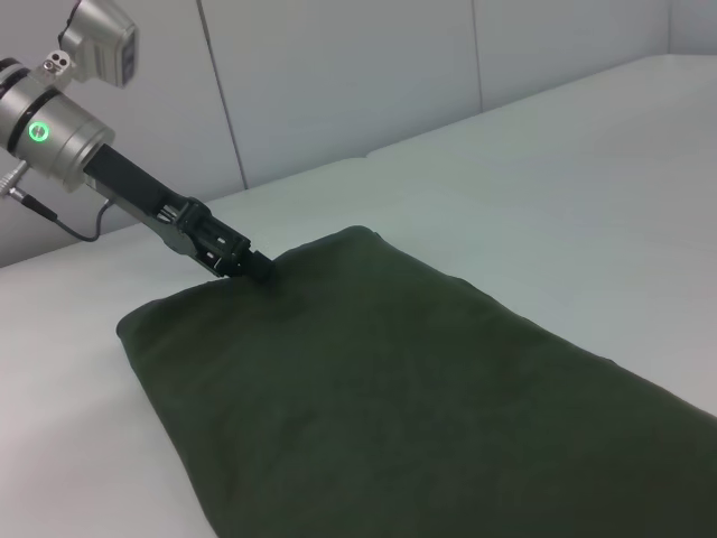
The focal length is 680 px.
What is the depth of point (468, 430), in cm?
36.0
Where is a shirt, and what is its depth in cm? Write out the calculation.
Pixel: (381, 391)
Edges: (140, 381), (648, 381)
Apparent span = 648 - 140 = 508 px
Actual span ≈ 32.5 cm
Distance = focal length × actual span / apparent span = 680 × 32.5 / 508 = 43.5 cm
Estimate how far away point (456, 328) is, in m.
0.456
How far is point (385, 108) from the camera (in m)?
0.937
